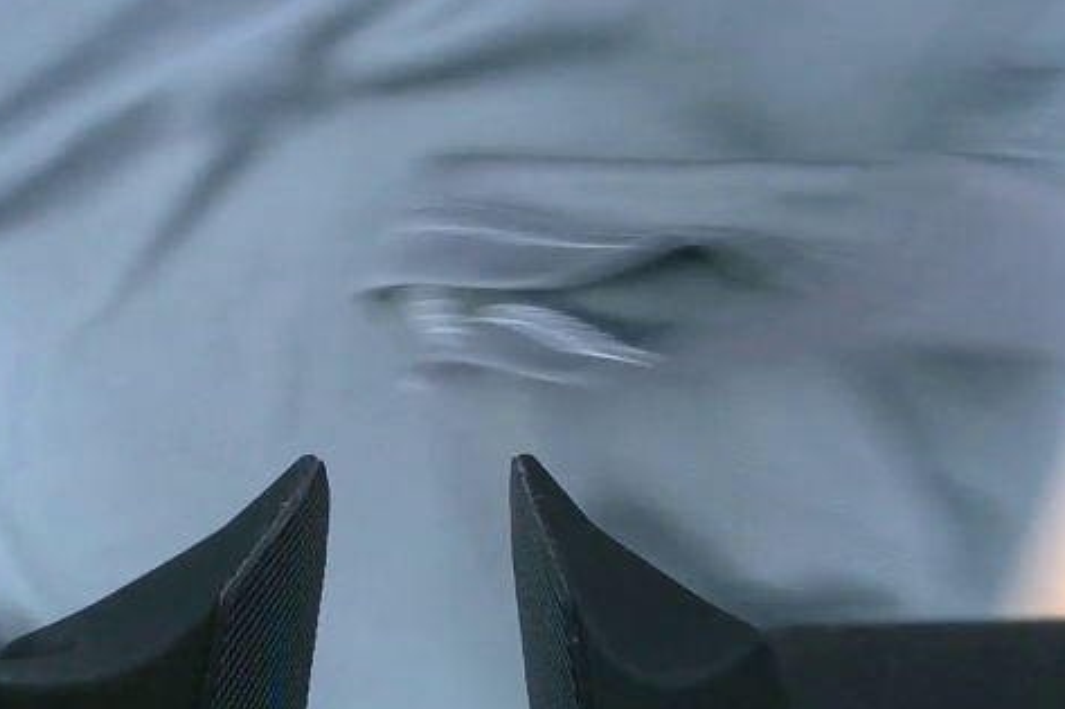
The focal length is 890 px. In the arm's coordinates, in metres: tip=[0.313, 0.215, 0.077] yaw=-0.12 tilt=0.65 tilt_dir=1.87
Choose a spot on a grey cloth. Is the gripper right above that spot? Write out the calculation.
Grey cloth: pixel (106, 100)
Where the gripper would land: (499, 372)
Error right in the picture ~ -0.094 m
Error up in the picture ~ 0.061 m
Picture right, in the arm's axes = (cos(yaw), sin(yaw)) = (cos(-0.12), sin(-0.12)) = (0.993, -0.120)
Picture up, in the arm's axes = (-sin(yaw), cos(yaw)) = (0.120, 0.993)
Move = error right * picture right + error up * picture up = -0.094 * (0.993, -0.120) + 0.061 * (0.120, 0.993) = (-0.086, 0.072) m
Target = tip + move = (0.313, 0.215) + (-0.086, 0.072) = (0.227, 0.287) m
Distance to move = sqrt((-0.086)**2 + 0.072**2) = 0.112 m
Lined up (within 0.02 m)? 0.112 >= 0.02, so no
